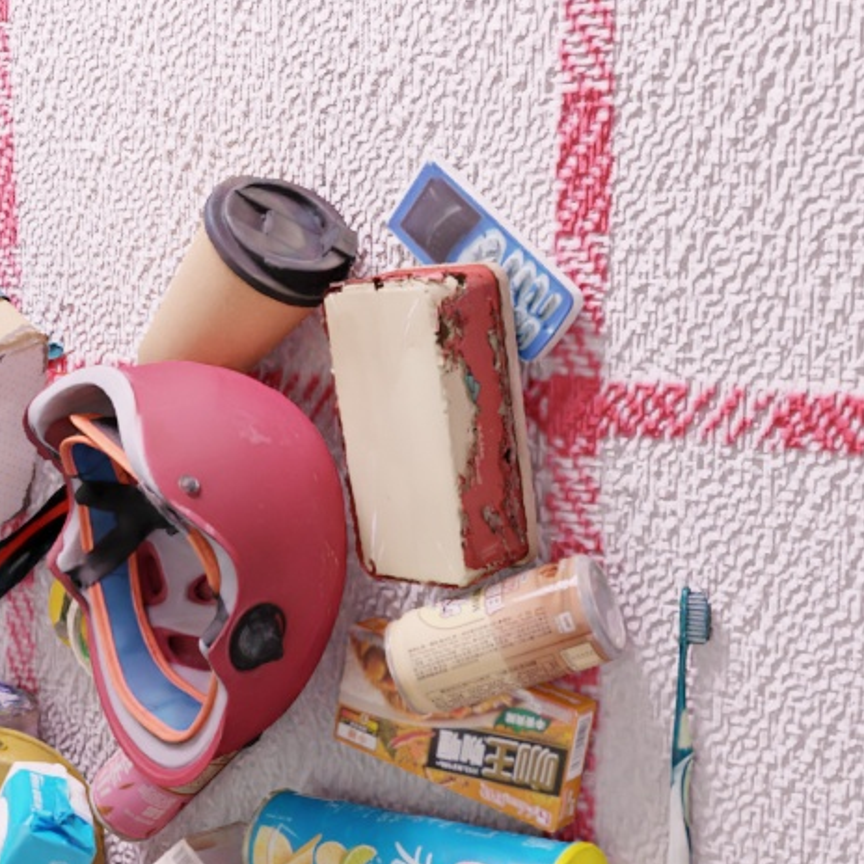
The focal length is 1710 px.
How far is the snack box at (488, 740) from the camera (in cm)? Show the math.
Opposite edges: (341, 679), (583, 770)
True size across the view ≈ 14.7 cm
Size in pixels = √((583 - 341)² + (770 - 679)²) = 259 px
Depth = focal length · true size / size in pixels = 1710 · 14.7 / 259 = 97.1 cm
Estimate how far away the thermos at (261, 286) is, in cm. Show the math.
Opposite edges: (302, 187), (217, 367)
True size across the view ≈ 11.6 cm
Size in pixels = √((302 - 217)² + (367 - 187)²) = 199 px
Depth = focal length · true size / size in pixels = 1710 · 11.6 / 199 = 99.7 cm
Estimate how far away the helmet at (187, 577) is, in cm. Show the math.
Opposite edges: (184, 361), (184, 795)
True size across the view ≈ 24.7 cm
Size in pixels = 795 - 361 = 434 px
Depth = focal length · true size / size in pixels = 1710 · 24.7 / 434 = 97.3 cm
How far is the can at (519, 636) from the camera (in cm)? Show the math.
Opposite edges: (389, 672), (614, 599)
True size across the view ≈ 12.6 cm
Size in pixels = √((614 - 389)² + (672 - 599)²) = 237 px
Depth = focal length · true size / size in pixels = 1710 · 12.6 / 237 = 90.9 cm
